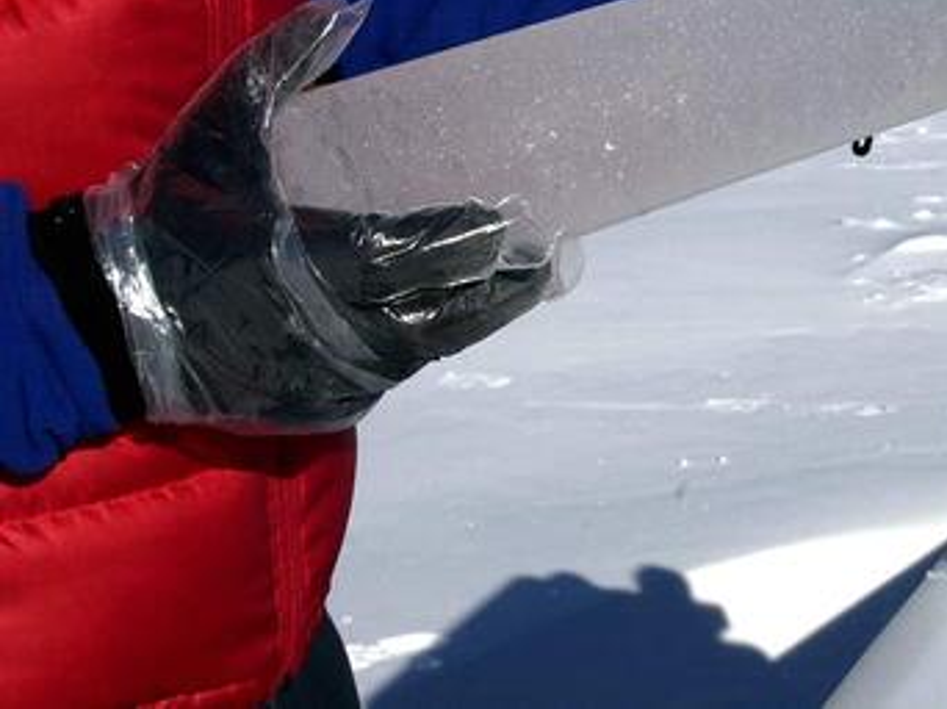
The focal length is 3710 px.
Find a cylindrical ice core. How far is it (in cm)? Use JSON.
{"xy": [757, 56], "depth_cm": 171.7}
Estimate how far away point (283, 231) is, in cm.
148.4
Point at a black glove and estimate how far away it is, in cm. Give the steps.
Position in the image: (292, 267)
Edges: (87, 195), (497, 328)
Span in pixels = sqrt((497 - 87)^2 + (328 - 195)^2) = 431 px
Physical span: about 17.5 cm
Distance from the camera = focal length * physical span / span in pixels = 3710 * 17.5 / 431 = 150.6 cm
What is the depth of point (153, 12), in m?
1.621
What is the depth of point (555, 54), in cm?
166.0
